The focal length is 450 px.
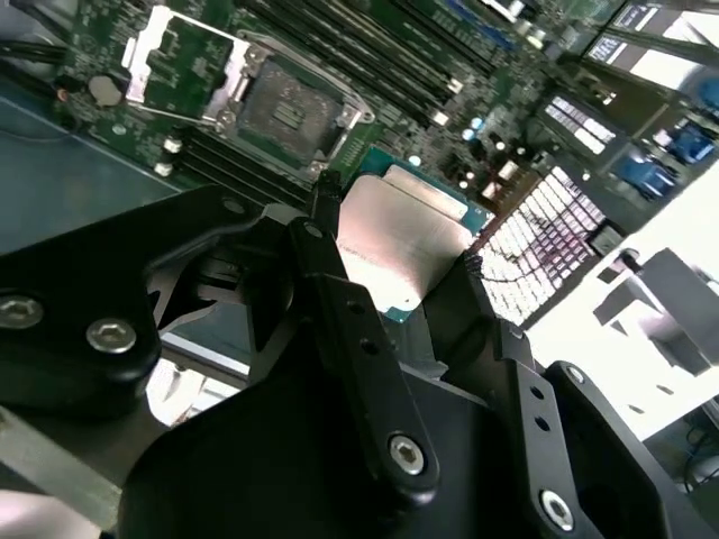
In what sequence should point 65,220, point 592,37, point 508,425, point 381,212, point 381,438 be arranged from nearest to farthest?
1. point 381,438
2. point 508,425
3. point 381,212
4. point 65,220
5. point 592,37

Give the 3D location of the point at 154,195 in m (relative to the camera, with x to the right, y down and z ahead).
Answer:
(-0.144, -0.051, 0.315)

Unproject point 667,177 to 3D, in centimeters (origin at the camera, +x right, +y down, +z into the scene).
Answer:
(14.1, -4.1, 20.0)

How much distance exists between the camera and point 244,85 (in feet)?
0.962

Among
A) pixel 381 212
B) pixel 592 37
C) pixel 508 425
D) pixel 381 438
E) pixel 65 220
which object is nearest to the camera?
pixel 381 438

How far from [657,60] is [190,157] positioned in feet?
1.073

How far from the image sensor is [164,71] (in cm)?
29.5

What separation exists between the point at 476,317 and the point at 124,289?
0.091 m

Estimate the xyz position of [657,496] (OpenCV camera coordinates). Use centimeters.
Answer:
(5.4, 4.2, 8.0)

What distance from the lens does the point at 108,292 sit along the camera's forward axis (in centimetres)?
7.0

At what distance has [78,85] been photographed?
0.981 ft

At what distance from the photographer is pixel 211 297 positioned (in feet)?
0.337

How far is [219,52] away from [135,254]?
0.832 feet

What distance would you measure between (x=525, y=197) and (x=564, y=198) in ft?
0.133

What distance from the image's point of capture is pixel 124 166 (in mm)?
320

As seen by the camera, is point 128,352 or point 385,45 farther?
point 385,45

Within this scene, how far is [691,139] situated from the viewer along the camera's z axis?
0.652ft

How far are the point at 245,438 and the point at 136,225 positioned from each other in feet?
0.160

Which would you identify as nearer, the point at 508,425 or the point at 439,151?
the point at 508,425

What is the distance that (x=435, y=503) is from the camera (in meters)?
0.063

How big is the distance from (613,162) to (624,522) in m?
0.180

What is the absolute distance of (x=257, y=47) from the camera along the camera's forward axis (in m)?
0.282

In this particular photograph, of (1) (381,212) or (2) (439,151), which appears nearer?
(1) (381,212)
